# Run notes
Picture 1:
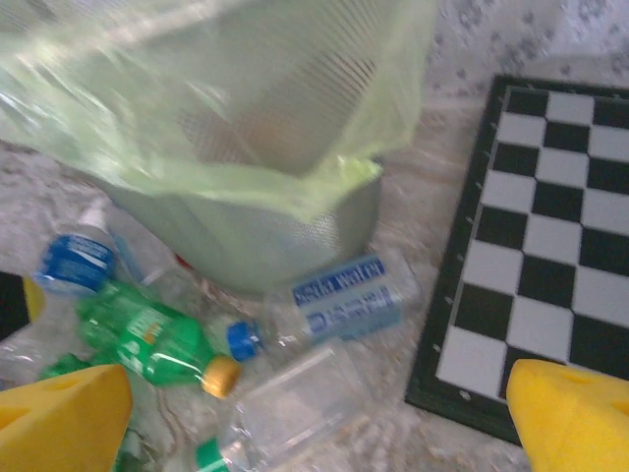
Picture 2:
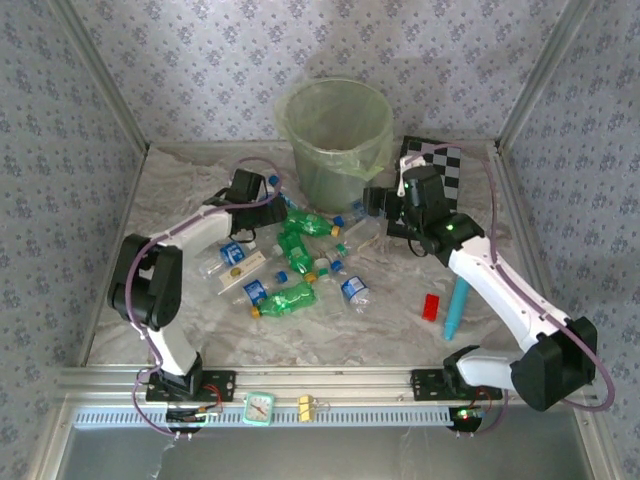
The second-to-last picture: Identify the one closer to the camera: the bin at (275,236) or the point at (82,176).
The bin at (275,236).

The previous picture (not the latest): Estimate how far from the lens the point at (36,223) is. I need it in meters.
0.475 m.

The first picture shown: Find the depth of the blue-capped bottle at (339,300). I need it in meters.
0.299 m.

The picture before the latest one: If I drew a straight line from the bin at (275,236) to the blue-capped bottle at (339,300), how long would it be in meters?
0.078 m.

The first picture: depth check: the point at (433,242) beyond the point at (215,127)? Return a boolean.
True

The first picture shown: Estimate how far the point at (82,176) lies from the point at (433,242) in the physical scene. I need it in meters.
0.455 m.

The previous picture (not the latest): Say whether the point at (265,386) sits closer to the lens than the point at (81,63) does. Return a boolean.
False

